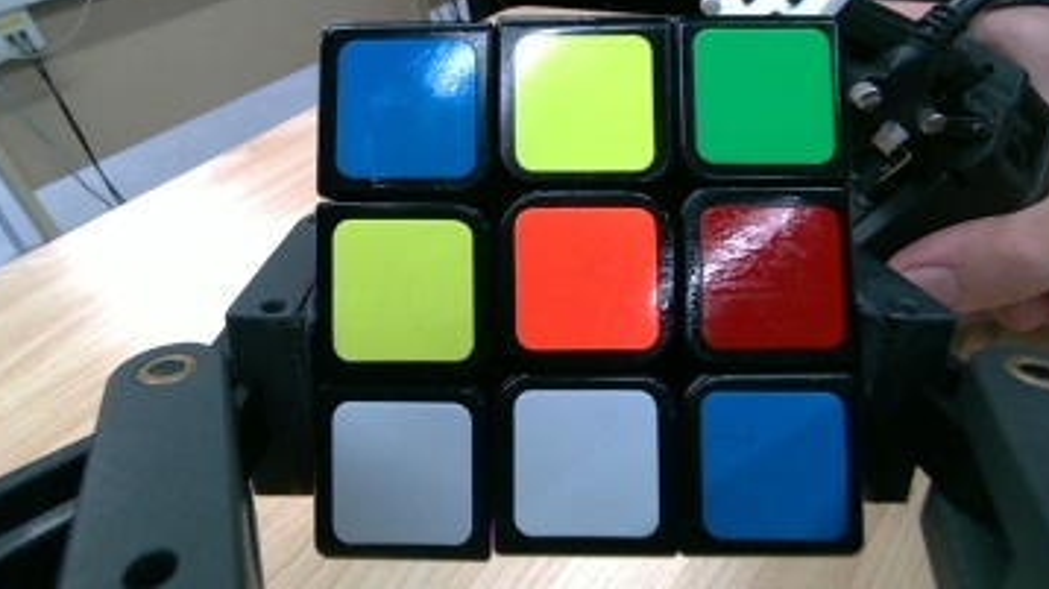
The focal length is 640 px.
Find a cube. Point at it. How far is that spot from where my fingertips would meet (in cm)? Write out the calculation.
Where the fingertips would meet: pixel (545, 248), depth ≈ 11.2 cm
Cube: pixel (587, 282), depth ≈ 7.6 cm
Ahead = object depth − fingertip depth = 7.6 − 11.2 = -3.6 cm
Right of the fingertips ≈ 0.2 cm
Down from the fingertips ≈ 0.3 cm
Total distance = √(ahead² + right² + down²) = √((-3.6)² + 0.2² + 0.3²) = 3.6 cm
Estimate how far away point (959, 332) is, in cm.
23.3
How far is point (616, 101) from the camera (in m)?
0.077
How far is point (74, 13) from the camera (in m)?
1.326
